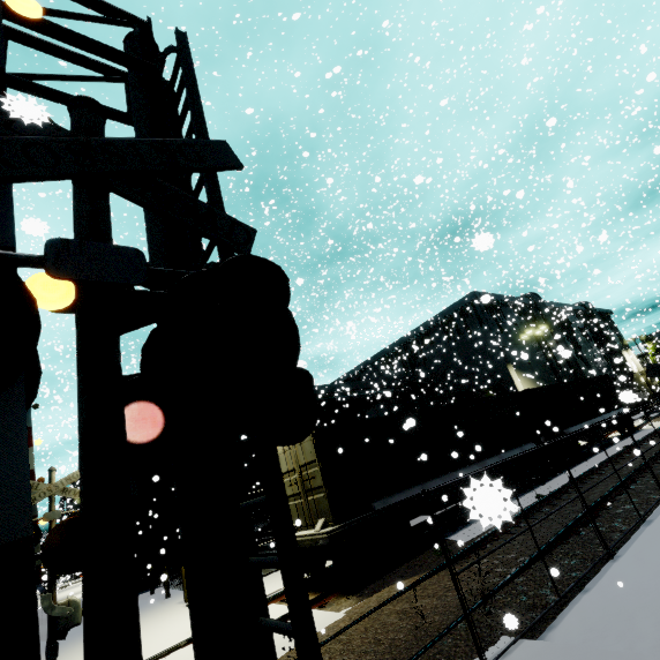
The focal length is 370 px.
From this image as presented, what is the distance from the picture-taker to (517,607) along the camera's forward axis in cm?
569

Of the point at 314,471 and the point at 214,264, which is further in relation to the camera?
the point at 314,471

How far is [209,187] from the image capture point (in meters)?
4.25

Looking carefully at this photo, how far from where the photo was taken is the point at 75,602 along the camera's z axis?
979cm

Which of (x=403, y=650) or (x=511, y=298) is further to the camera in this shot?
(x=511, y=298)

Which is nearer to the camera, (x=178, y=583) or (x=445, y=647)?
(x=445, y=647)

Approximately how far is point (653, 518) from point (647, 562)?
2723 mm

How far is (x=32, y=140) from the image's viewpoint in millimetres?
1902

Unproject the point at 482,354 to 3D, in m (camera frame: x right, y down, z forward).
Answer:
(15.30, 2.49, 36.76)

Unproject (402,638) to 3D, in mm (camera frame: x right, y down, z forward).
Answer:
(1139, 4845, 5755)

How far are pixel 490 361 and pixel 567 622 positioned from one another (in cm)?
3326

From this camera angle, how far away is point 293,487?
38.1ft

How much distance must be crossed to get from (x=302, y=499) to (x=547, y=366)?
125 ft

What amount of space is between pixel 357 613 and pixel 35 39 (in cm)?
1068

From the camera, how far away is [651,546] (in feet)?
22.6

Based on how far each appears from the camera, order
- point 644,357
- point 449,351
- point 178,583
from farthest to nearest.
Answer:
point 644,357
point 449,351
point 178,583

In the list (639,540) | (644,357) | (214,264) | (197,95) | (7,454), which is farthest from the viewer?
(644,357)

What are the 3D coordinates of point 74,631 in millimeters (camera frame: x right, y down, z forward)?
(-10266, 12151, 14823)

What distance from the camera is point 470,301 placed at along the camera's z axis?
36958 millimetres

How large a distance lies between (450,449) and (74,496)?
488 inches

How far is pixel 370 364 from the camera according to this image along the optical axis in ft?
158

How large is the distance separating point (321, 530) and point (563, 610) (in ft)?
19.2

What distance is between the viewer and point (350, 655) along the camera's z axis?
573cm
